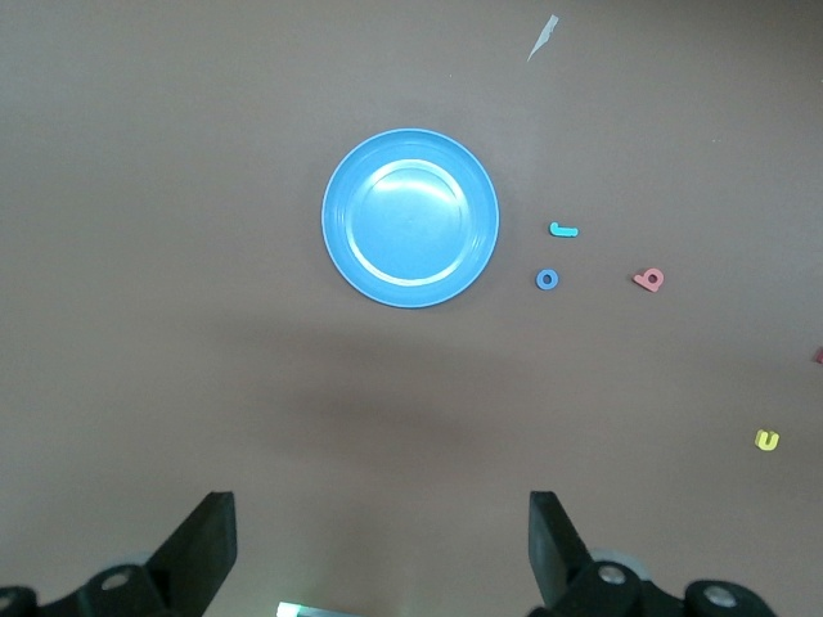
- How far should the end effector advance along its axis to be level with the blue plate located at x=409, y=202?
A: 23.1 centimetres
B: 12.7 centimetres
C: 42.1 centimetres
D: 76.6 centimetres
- C
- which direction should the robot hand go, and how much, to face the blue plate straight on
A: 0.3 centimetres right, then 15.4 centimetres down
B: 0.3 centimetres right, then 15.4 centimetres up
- B
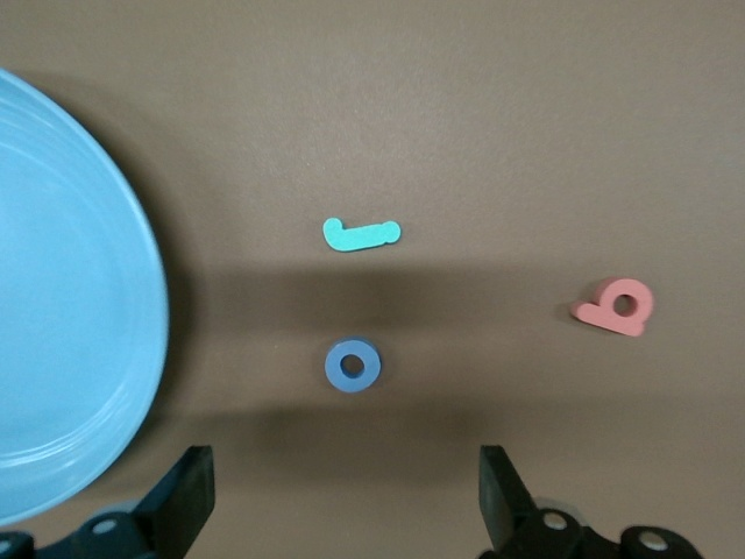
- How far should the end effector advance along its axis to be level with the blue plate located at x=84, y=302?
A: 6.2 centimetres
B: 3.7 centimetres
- B
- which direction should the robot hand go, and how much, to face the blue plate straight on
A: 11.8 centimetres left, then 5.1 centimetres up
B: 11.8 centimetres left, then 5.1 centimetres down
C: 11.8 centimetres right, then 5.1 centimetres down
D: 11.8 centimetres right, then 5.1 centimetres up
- A
